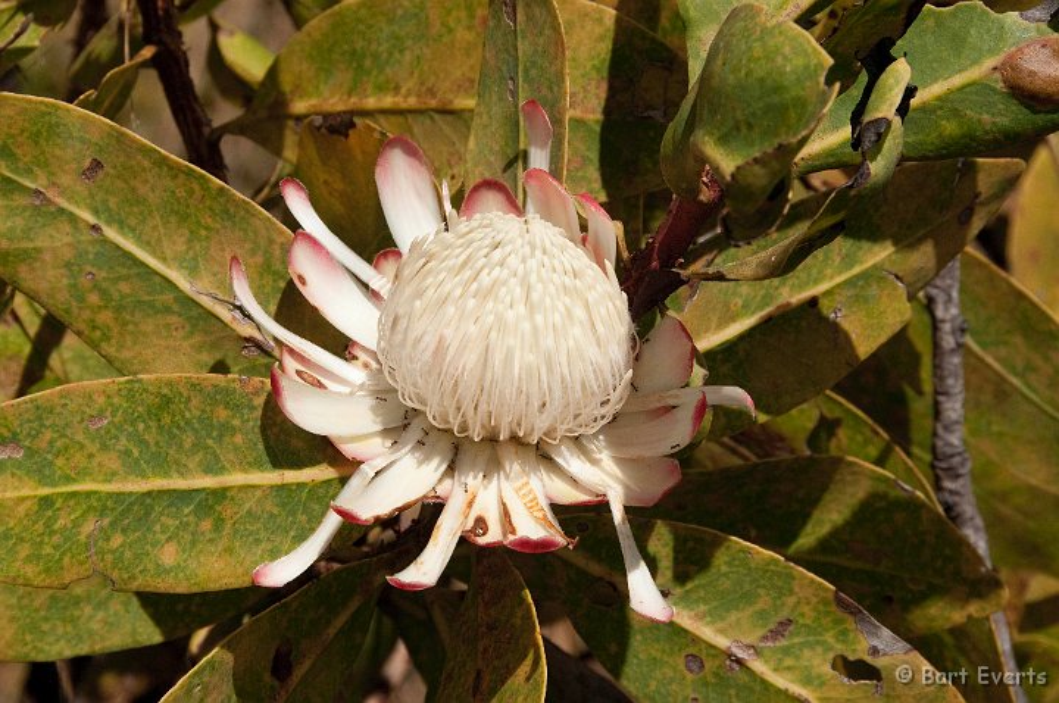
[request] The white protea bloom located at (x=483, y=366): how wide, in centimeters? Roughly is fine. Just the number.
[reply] 9
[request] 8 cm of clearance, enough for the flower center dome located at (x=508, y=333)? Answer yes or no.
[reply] Yes
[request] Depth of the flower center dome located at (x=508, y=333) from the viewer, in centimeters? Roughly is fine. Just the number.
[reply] 30
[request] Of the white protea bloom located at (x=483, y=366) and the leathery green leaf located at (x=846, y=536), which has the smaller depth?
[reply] white protea bloom
